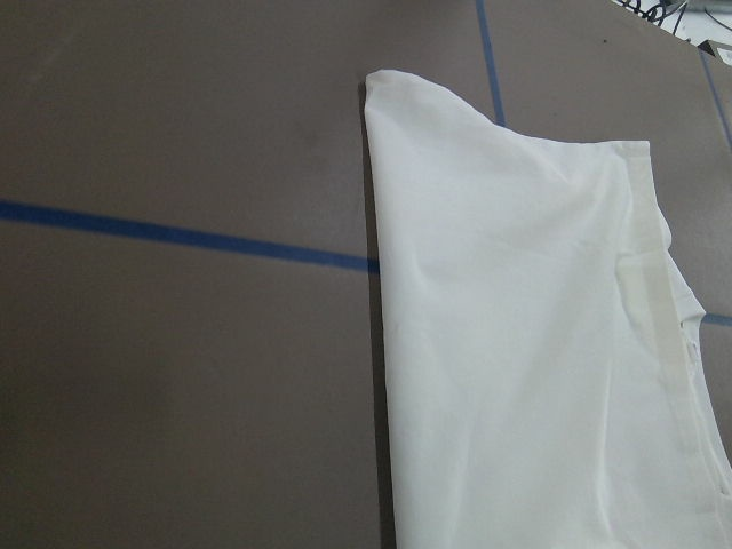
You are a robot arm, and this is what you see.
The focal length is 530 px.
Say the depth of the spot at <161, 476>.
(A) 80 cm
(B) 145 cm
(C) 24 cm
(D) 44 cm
C
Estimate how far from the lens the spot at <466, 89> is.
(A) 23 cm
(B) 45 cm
B
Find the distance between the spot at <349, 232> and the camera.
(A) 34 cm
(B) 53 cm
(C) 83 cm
A
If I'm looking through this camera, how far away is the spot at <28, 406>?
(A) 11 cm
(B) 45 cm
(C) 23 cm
C
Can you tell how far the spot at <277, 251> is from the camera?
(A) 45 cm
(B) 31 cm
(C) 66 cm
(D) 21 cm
B
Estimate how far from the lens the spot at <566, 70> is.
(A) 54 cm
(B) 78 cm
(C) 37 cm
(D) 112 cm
A
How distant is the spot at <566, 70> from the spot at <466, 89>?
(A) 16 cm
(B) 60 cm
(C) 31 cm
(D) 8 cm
A
